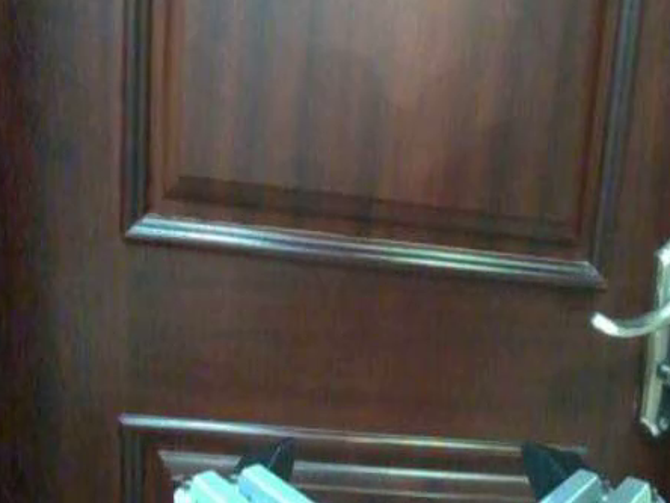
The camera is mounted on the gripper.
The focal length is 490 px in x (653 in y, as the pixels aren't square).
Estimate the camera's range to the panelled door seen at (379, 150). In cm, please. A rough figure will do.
Close to 38cm.

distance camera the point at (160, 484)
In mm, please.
Around 406mm.

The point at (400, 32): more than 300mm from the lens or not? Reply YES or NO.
YES

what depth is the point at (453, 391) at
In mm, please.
Approximately 392mm.

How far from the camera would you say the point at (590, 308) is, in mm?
383mm.

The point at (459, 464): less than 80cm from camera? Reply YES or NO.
YES

